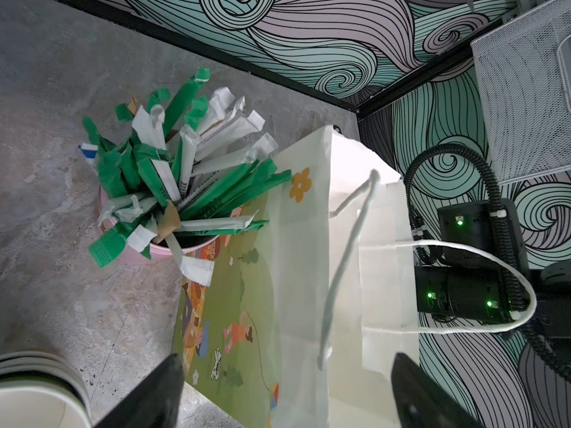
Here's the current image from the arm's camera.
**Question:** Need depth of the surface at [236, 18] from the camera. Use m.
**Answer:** 0.441 m

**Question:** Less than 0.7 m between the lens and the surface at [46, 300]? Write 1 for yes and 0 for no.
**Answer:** 1

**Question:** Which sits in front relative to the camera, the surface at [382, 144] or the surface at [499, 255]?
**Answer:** the surface at [499, 255]

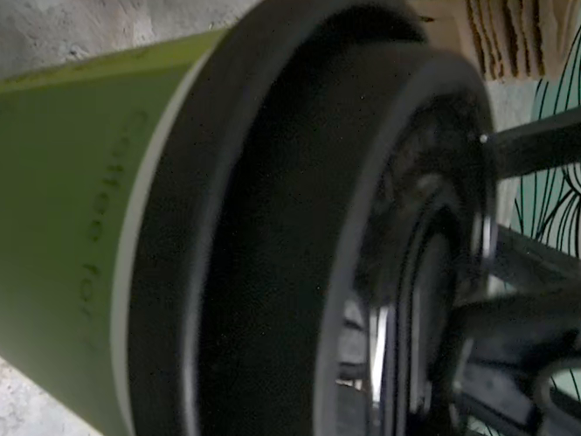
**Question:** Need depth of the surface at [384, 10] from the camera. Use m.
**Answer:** 0.095 m

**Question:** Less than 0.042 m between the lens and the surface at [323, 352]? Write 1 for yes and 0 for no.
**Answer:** 0

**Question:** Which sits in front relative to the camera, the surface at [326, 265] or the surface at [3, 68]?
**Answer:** the surface at [326, 265]

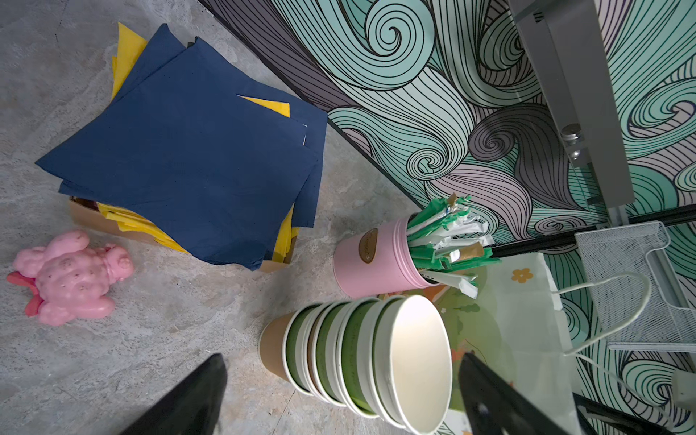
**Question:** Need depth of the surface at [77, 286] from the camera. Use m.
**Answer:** 0.196 m

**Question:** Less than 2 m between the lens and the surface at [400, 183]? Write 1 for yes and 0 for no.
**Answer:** 1

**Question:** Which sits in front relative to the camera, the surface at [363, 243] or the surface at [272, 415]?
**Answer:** the surface at [272, 415]

